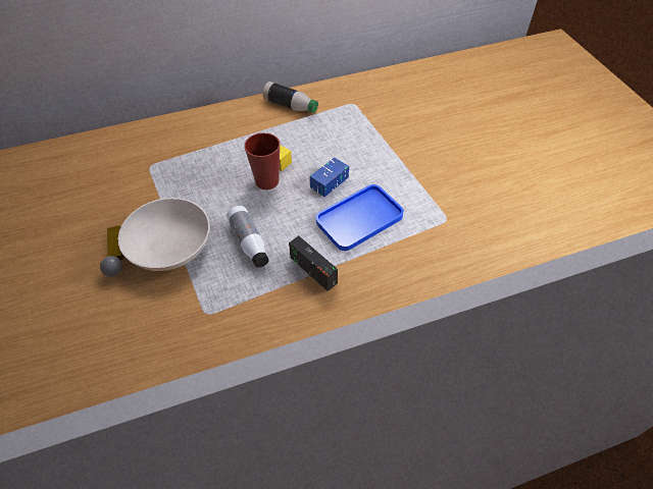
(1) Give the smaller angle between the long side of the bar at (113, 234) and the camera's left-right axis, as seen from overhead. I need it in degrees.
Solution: 74 deg.
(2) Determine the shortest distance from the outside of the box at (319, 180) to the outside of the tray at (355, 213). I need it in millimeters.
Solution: 38 mm.
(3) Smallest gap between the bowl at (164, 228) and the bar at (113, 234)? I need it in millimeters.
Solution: 17 mm.
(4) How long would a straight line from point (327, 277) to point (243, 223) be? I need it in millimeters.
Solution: 210 mm.
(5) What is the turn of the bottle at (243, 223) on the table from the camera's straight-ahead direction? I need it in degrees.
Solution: 26 deg.
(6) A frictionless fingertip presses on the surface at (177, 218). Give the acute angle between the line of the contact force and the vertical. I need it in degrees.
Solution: 34 deg.
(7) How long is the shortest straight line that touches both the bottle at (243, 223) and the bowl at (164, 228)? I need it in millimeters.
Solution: 40 mm.
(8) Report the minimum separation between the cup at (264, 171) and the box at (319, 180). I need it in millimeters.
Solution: 68 mm.
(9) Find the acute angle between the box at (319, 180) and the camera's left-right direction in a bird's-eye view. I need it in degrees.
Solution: 48 deg.
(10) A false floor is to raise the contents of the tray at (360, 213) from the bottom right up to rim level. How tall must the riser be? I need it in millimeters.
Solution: 10 mm.
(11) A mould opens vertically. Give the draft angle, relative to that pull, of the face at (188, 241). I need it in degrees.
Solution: 86 deg.
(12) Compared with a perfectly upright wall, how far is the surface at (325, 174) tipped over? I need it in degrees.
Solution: 90 deg.
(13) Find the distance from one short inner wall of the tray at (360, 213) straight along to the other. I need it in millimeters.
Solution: 156 mm.
